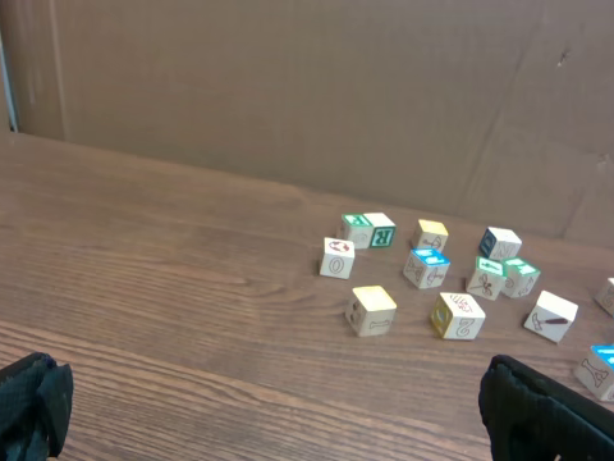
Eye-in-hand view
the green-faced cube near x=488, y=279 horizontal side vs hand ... Right.
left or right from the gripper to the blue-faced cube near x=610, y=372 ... Right.
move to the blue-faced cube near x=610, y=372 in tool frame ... 27 cm to the right; 17 cm down; 17 cm forward.
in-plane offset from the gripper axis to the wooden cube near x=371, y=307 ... 9 cm to the right; 14 cm down.
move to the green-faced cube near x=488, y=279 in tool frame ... 23 cm to the right; 16 cm down; 29 cm forward.
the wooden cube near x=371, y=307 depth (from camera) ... 35 cm.
